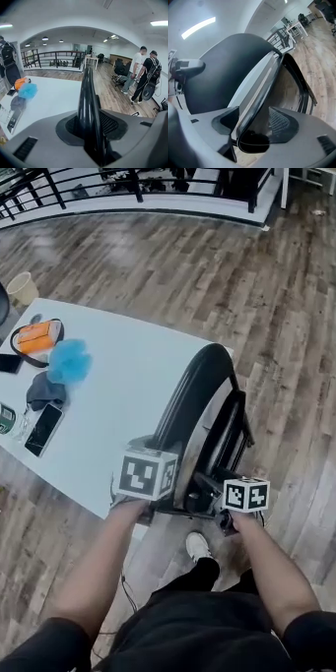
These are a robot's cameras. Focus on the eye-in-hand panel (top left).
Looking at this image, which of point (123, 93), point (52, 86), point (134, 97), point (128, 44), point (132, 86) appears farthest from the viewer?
point (128, 44)

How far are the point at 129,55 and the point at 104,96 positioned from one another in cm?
440.2

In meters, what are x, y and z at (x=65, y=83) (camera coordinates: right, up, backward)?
(-0.167, 0.002, -0.456)

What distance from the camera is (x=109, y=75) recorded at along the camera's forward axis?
8.991 ft

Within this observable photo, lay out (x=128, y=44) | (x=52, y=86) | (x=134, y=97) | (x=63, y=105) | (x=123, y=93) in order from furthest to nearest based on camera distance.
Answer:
(x=128, y=44), (x=123, y=93), (x=134, y=97), (x=52, y=86), (x=63, y=105)

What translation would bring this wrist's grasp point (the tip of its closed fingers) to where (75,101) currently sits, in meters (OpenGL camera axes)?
(-0.078, -0.060, -0.207)

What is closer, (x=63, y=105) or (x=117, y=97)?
(x=63, y=105)

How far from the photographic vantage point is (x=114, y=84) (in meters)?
1.911

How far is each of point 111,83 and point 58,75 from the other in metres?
2.472

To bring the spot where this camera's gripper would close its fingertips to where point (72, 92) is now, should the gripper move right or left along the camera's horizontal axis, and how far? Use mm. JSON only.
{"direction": "left", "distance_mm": 110}

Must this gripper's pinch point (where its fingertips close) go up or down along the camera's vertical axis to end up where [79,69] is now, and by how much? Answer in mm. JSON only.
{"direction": "up", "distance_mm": 849}

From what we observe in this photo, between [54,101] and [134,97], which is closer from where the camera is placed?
[54,101]

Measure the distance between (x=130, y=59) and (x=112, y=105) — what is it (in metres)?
4.322

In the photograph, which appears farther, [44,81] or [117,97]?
[117,97]

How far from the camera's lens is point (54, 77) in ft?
6.763

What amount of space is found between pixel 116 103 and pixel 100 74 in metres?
1.842

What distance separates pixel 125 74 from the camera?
69.78 inches

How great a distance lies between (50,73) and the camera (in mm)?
2430

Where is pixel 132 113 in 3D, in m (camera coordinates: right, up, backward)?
(1.275, -0.787, -0.822)

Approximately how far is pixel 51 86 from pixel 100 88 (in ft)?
4.852

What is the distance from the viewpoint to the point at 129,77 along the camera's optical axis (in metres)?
1.200

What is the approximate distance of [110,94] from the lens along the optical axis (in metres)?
1.404

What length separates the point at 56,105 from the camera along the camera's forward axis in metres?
0.283

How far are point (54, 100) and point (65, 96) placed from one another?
0.078 m

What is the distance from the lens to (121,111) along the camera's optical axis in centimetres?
91.6

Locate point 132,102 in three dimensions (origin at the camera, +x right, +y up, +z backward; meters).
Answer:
(1.479, -0.578, -1.072)

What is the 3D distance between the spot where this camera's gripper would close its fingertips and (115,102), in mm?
1402
